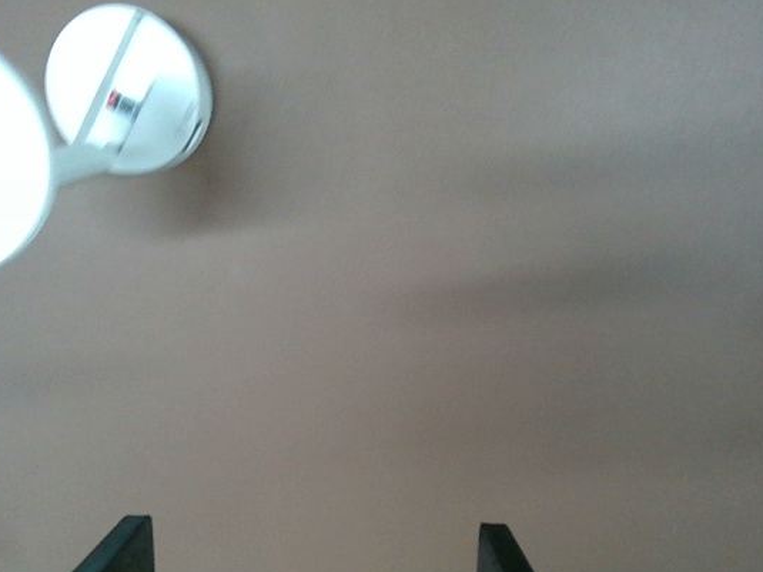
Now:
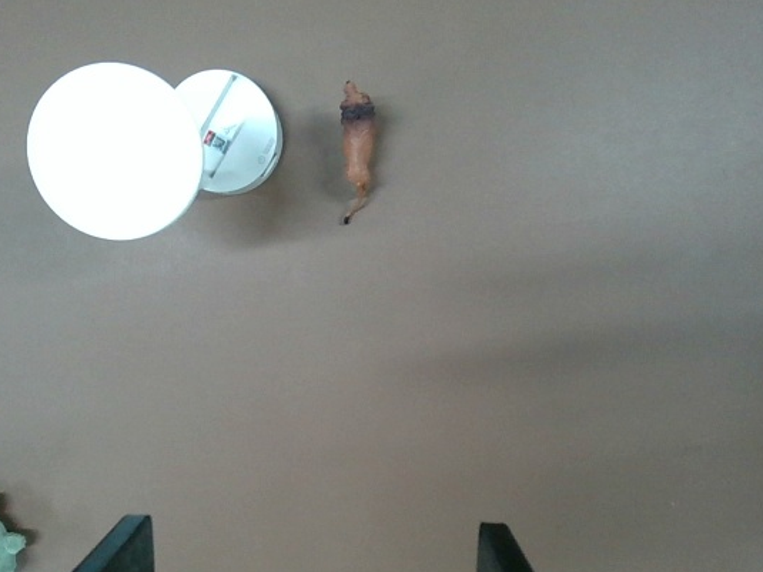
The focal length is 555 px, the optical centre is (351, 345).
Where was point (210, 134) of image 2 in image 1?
[114, 95]
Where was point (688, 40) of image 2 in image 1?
out of view
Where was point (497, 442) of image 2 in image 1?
[477, 462]
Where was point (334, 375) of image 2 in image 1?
[287, 388]
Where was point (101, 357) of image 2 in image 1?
[11, 366]
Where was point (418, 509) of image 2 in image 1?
[386, 532]
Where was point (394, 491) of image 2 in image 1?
[359, 513]
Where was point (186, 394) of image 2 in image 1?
[114, 408]
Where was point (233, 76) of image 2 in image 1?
[138, 13]
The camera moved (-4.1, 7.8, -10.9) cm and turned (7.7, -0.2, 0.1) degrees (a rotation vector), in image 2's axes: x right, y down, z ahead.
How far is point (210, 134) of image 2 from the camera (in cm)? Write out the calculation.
Same point in image 1: (114, 95)
Lens distortion: small
Corrected for the turn = (114, 95) rotated by (-7.7, 0.2, -0.1) degrees = (127, 181)
Disparity in x = 127 − 210 = -83 px
Pixels from centre = 127 − 351 = -224 px
Depth = (focal length × move right − pixels from centre × move ahead) / disparity = (555 × (-4.1) − (-224) × (-10.9)) / (-83) = (-2275.5 − 2441.6) / (-83) = -4717.1 / (-83) = 56.8 cm
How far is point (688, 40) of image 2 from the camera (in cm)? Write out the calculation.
Same point in image 1: out of view, so can't triangulate
Estimated depth ≈ 55.9 cm
